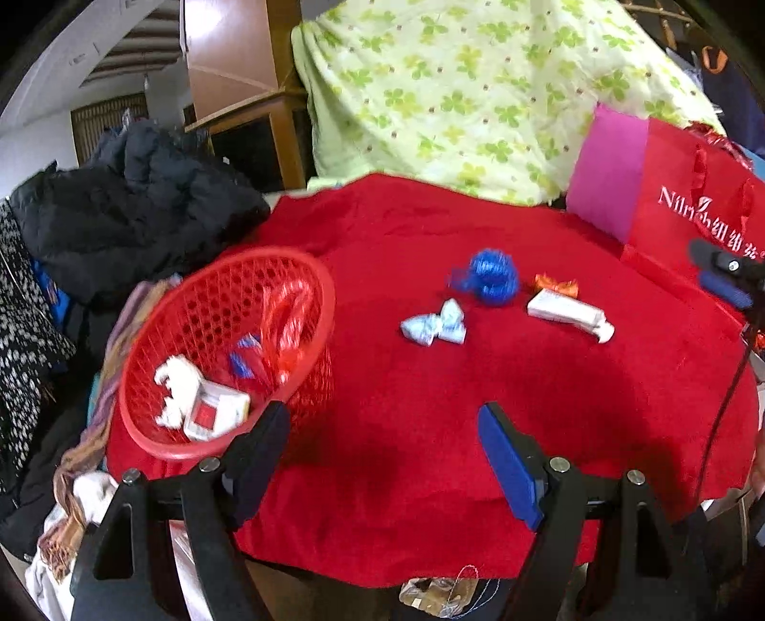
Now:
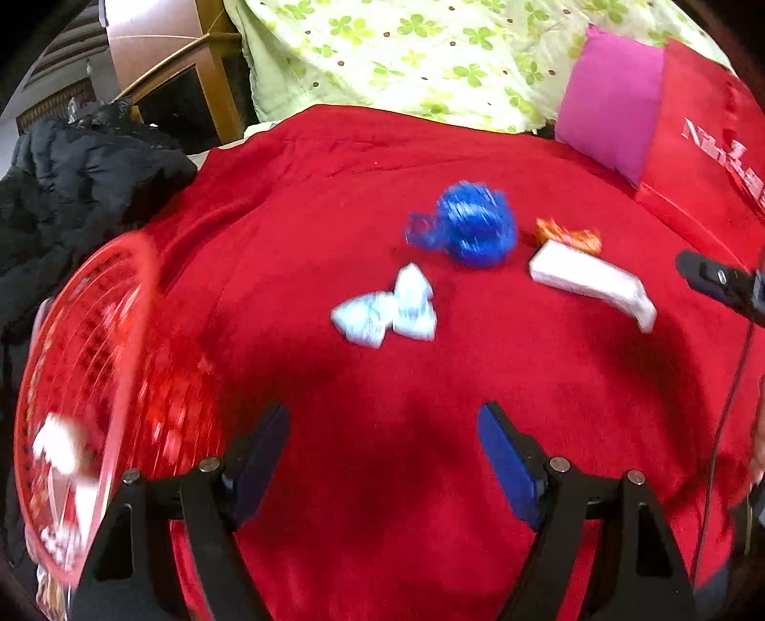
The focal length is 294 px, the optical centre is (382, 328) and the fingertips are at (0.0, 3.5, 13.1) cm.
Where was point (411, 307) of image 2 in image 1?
[450, 324]
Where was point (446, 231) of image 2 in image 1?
[474, 280]
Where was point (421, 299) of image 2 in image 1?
[457, 319]
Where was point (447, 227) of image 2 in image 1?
[475, 277]
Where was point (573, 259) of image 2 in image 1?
[556, 300]
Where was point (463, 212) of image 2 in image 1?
[485, 269]
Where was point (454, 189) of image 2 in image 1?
[480, 254]
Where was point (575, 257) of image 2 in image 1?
[558, 299]
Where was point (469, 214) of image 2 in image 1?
[489, 270]
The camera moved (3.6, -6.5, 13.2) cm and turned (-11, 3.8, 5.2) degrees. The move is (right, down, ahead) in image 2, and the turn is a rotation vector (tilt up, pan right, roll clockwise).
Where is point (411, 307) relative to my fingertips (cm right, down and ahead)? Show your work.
In image 1: (450, 324)
Lens distortion: small
With the camera's turn undone = (450, 324) rotated by (11, -3.8, -5.2) degrees = (428, 262)
Parallax in y = 262 - 307 = -45 px
Pixels from centre = 262 - 328 = -66 px
Depth = (focal length * move down - pixels from centre * move ahead) / parallax = (294 * (-6.5) - (-66) * 13.2) / (-45) = (-1911 - (-871.2)) / (-45) = -1039.8 / (-45) = 23.1 cm
Right of the camera = (x - centre x) * depth / focal length = (411 - 382) * 23.1 / 294 = 2.3 cm
Down from the camera = (y - centre y) * depth / focal length = (307 - 328) * 23.1 / 294 = -1.7 cm
From the fingertips = (right, down, depth) - fingertips = (2.3, -1.7, 23.1) - (0.0, 3.5, 13.1) = (2.3, -5.2, 10.0) cm
Would closing now pinch that exact spot? no
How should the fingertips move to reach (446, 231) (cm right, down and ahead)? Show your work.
In image 1: (474, 280)
Lens distortion: small
With the camera's turn undone = (474, 280) rotated by (11, -3.8, -5.2) degrees = (450, 213)
Parallax in y = 213 - 231 = -18 px
Pixels from centre = 213 - 328 = -115 px
Depth = (focal length * move down - pixels from centre * move ahead) / parallax = (294 * (-6.5) - (-115) * 13.2) / (-18) = (-1911 - (-1518)) / (-18) = -393 / (-18) = 21.8 cm
Right of the camera: about 5.0 cm
Down from the camera: about -7.6 cm
From the fingertips = (right, down, depth) - fingertips = (5.0, -7.6, 21.8) - (0.0, 3.5, 13.1) = (5.0, -11.1, 8.7) cm
Would closing now pinch that exact spot? no
